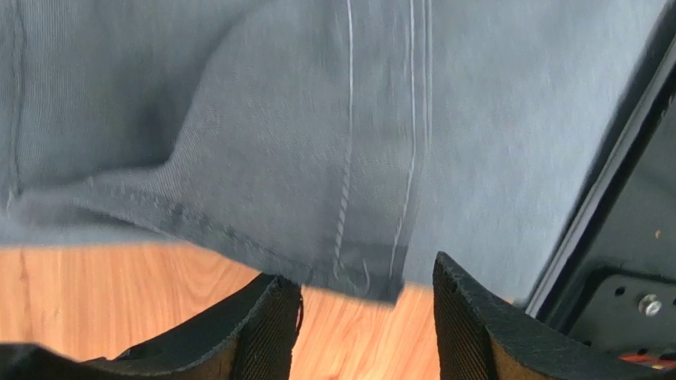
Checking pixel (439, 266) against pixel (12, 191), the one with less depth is pixel (439, 266).
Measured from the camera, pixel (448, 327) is 11 cm away.
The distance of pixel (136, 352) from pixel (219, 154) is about 10 cm.
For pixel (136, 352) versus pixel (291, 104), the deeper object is pixel (291, 104).
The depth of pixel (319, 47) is 16 cm.
